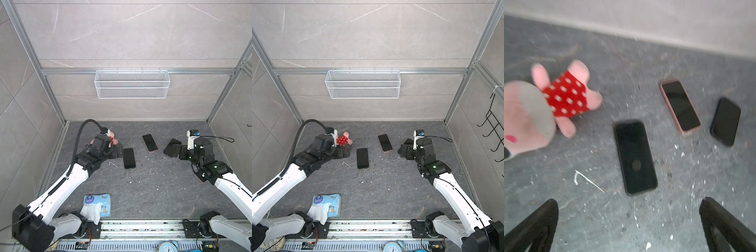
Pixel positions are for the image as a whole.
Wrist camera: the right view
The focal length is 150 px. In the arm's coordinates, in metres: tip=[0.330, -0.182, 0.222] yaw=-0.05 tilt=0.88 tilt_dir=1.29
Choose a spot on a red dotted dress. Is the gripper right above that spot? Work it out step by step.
Red dotted dress: pixel (566, 97)
Spot straight below the gripper: (600, 194)
Gap right in the image: about -0.077 m
Gap up in the image: about 0.157 m
Image right, in the arm's axes = (cos(yaw), sin(yaw)) = (cos(-0.05), sin(-0.05)) = (0.999, -0.050)
Image up, in the arm's axes = (-sin(yaw), cos(yaw)) = (0.050, 0.999)
Move = gap right * image right + gap up * image up = -0.077 * (0.999, -0.050) + 0.157 * (0.050, 0.999) = (-0.069, 0.161) m
Goal = tip + move = (0.330, -0.182) + (-0.069, 0.161) = (0.261, -0.021) m
Distance to move = sqrt((-0.069)^2 + 0.161^2) = 0.175 m
Lined up (within 0.02 m)? 0.175 >= 0.02, so no
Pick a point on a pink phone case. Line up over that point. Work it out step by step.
Pink phone case: pixel (679, 106)
Spot straight below the gripper: (600, 194)
Gap right in the image: about 0.199 m
Gap up in the image: about 0.203 m
Image right, in the arm's axes = (cos(yaw), sin(yaw)) = (cos(-0.05), sin(-0.05)) = (0.999, -0.050)
Image up, in the arm's axes = (-sin(yaw), cos(yaw)) = (0.050, 0.999)
Move = gap right * image right + gap up * image up = 0.199 * (0.999, -0.050) + 0.203 * (0.050, 0.999) = (0.209, 0.193) m
Goal = tip + move = (0.330, -0.182) + (0.209, 0.193) = (0.539, 0.011) m
Distance to move = sqrt(0.209^2 + 0.193^2) = 0.284 m
Lined up already (within 0.02 m)? 0.284 >= 0.02, so no
